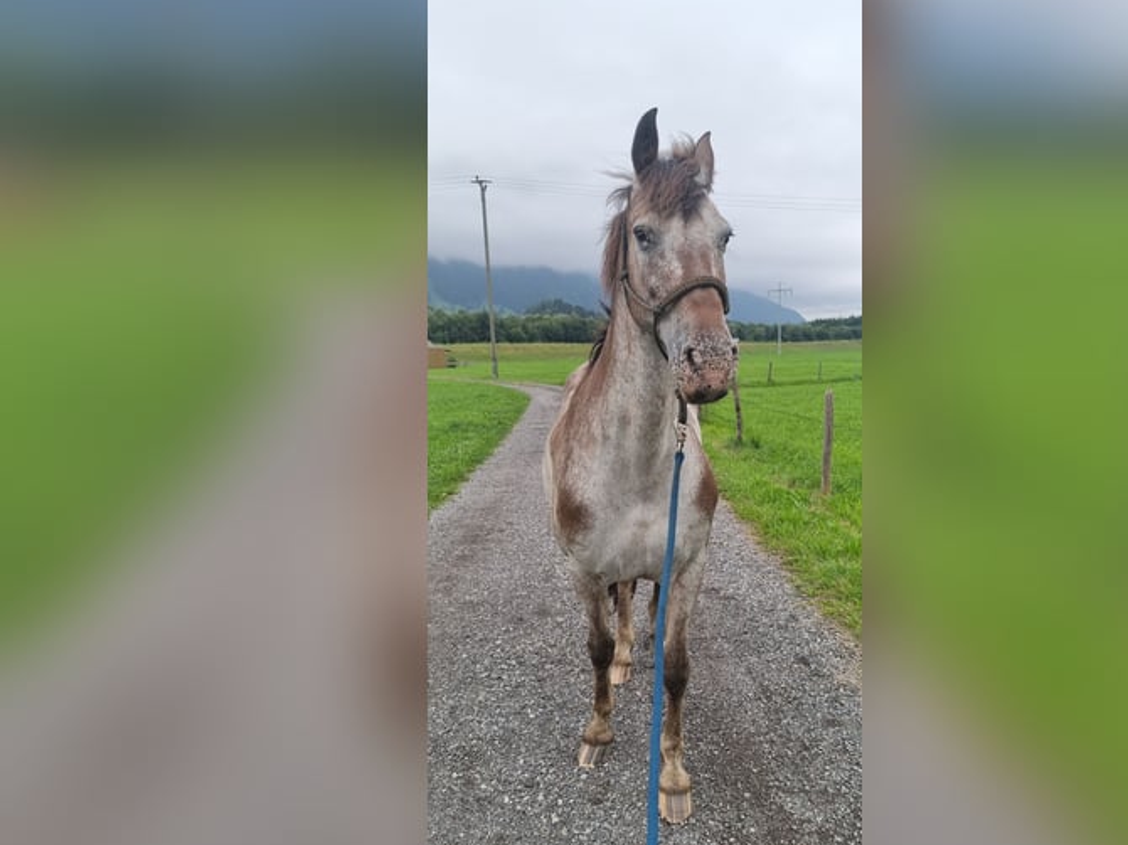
**what depth is the roan horse at pixel <643, 433> at
(in feet) No need to be exact. Answer in JSON.**
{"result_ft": 6}

